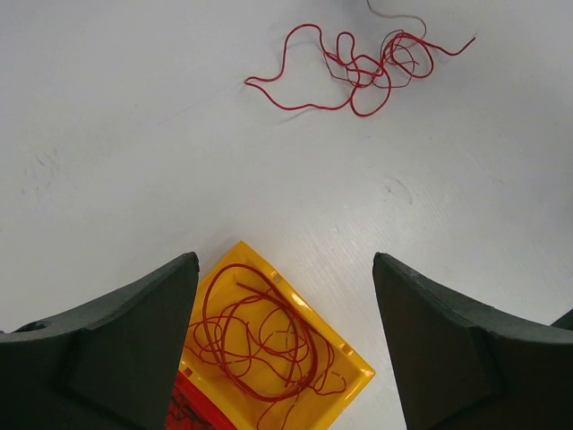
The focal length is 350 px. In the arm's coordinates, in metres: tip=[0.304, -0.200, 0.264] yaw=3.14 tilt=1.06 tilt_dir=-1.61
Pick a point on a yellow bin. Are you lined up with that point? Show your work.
Yellow bin: at (315, 411)
Spot straight below the gripper: (277, 272)
Offset right in the image ≈ 0.035 m
Offset up in the image ≈ -0.126 m
Image right, in the arm's axes = (cos(yaw), sin(yaw)) = (cos(3.14), sin(3.14)) = (-1.000, 0.002)
Image up, in the arm's axes = (-sin(yaw), cos(yaw)) = (-0.002, -1.000)
Move = offset right × image right + offset up × image up = 0.035 × (-1.000, 0.002) + (-0.126) × (-0.002, -1.000) = (-0.035, 0.126) m
Goal = tip + move = (0.304, -0.200) + (-0.035, 0.126) = (0.269, -0.074) m
Length of the move = √((-0.035)² + 0.126²) = 0.131 m
Lined up (within 0.02 m)? 0.131 ≥ 0.02, so no
